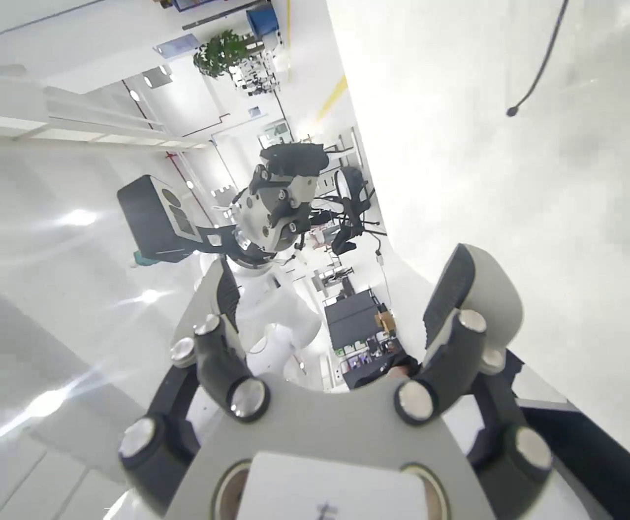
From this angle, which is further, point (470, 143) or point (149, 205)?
point (470, 143)

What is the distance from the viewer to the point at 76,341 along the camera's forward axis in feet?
10.12

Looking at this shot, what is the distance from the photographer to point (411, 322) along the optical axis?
3375 mm

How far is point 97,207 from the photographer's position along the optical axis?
12.605ft

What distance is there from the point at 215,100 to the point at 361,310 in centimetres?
619.4

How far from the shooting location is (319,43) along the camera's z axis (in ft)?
8.64

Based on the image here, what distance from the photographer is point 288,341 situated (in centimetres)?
53.3

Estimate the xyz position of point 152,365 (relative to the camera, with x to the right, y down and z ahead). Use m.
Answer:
(-3.071, 2.066, 3.720)

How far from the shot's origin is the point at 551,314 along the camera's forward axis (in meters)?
0.20

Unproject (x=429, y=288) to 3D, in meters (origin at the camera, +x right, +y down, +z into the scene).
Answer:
(0.993, 0.475, 2.275)

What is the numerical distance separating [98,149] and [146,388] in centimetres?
454.4

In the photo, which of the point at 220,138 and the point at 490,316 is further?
the point at 220,138

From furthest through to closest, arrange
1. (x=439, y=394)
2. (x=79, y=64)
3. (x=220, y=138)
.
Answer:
(x=220, y=138), (x=79, y=64), (x=439, y=394)

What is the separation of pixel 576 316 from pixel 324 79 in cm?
364.4

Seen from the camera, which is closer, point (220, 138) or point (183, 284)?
point (183, 284)

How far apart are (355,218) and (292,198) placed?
101.40 inches

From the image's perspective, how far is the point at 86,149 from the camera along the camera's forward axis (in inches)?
161.47

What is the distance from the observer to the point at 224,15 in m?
3.74

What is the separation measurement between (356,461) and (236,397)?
3.3 centimetres

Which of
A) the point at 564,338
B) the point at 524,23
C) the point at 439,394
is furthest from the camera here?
the point at 564,338

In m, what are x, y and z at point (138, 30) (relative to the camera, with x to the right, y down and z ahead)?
(-3.172, -3.437, 3.530)

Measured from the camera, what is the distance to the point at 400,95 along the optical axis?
0.31m
